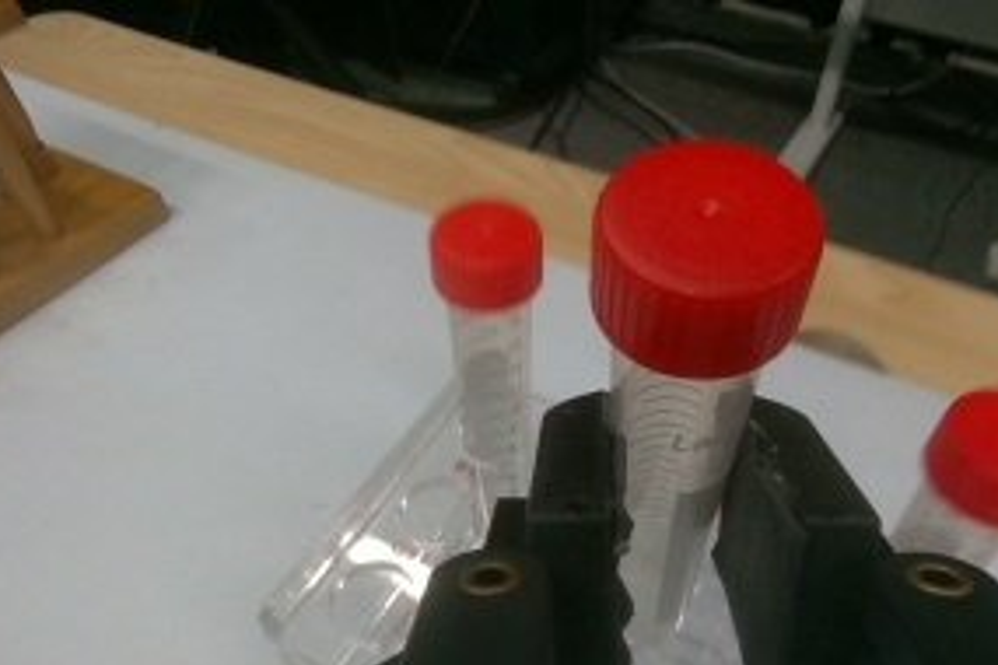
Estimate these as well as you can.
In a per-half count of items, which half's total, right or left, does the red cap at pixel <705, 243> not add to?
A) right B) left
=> B
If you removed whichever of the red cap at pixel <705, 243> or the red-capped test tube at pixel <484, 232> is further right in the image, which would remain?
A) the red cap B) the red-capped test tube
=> B
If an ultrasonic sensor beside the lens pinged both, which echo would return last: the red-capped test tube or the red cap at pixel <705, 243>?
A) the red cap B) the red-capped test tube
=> B
